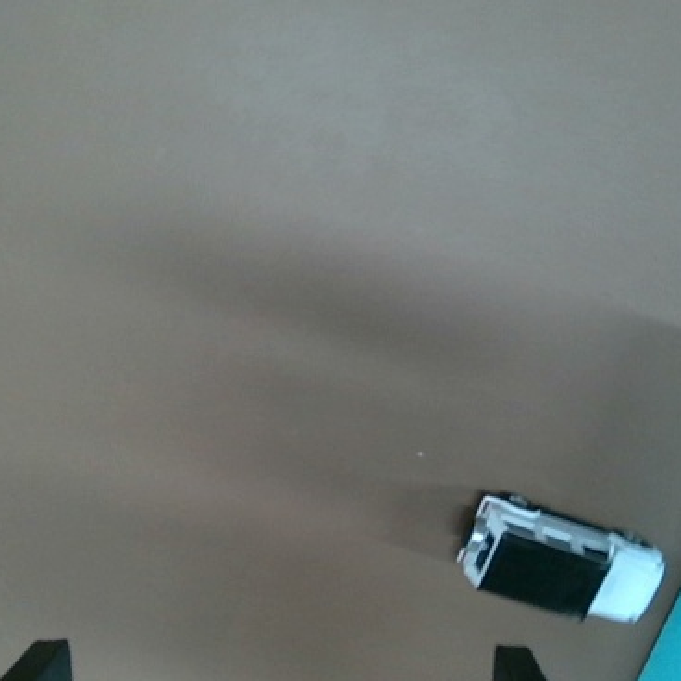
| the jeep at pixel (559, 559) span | 125 millimetres. |
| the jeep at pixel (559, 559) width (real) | 60 millimetres. |
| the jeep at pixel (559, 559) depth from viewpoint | 423 millimetres. |
